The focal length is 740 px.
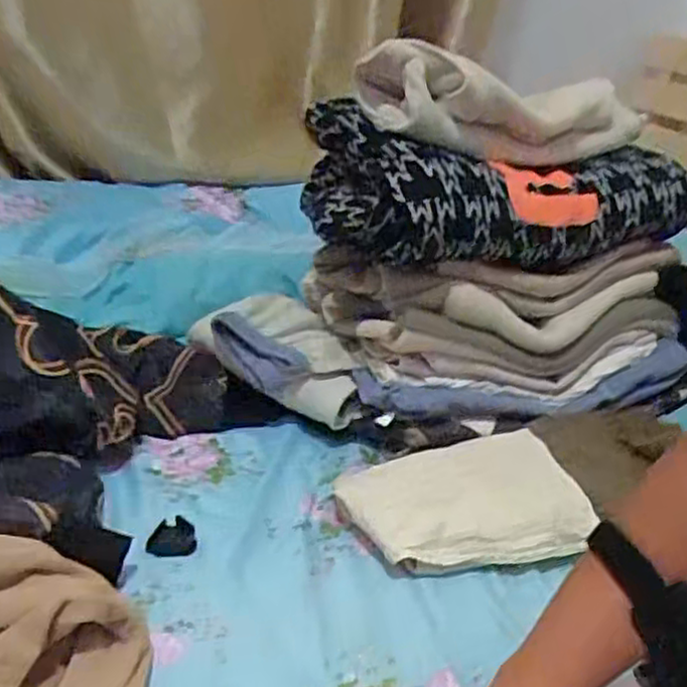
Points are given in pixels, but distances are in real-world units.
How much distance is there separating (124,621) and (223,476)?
219mm

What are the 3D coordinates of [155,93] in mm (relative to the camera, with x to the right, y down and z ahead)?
(-272, -364, 1119)

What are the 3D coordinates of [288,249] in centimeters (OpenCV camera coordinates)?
(-6.8, -11.8, 94.4)

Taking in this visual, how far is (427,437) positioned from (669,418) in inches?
11.38

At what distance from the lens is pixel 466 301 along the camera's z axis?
73.8 cm

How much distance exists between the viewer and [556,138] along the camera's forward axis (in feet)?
2.610

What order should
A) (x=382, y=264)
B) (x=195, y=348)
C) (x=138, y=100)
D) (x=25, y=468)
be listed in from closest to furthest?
(x=25, y=468) → (x=382, y=264) → (x=195, y=348) → (x=138, y=100)

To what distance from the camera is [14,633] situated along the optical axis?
49.1 centimetres

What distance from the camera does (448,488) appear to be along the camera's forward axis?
658mm

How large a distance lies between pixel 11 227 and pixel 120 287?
139mm

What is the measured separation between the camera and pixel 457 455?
69.2 cm

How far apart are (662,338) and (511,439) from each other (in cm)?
25.7

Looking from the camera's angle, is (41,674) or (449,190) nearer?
(41,674)

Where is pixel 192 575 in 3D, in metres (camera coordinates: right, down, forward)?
(-0.123, 0.191, 0.607)

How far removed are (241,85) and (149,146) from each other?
181 millimetres

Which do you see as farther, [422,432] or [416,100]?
[422,432]

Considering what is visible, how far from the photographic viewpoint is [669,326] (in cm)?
84.0

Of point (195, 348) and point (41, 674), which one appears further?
point (195, 348)

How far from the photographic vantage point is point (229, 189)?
108.7 centimetres

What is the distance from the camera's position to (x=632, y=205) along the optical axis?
31.95 inches

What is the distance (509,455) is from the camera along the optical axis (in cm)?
69.5

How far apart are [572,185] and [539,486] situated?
0.327 m

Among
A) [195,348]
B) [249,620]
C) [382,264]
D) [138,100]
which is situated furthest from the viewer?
[138,100]
